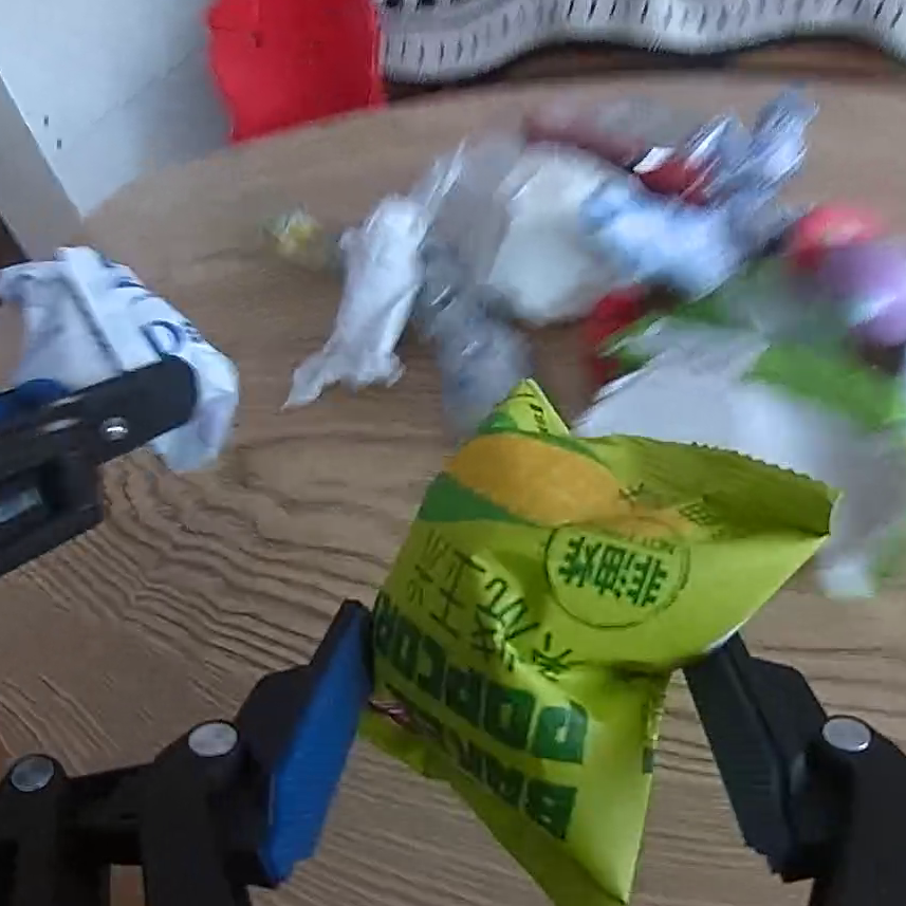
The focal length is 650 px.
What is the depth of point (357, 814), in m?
0.168
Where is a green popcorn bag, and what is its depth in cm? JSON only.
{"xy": [565, 569], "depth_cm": 8.7}
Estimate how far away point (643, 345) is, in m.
0.219
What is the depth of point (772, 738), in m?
0.075
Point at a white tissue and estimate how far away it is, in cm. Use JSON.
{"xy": [382, 254], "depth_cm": 25.9}
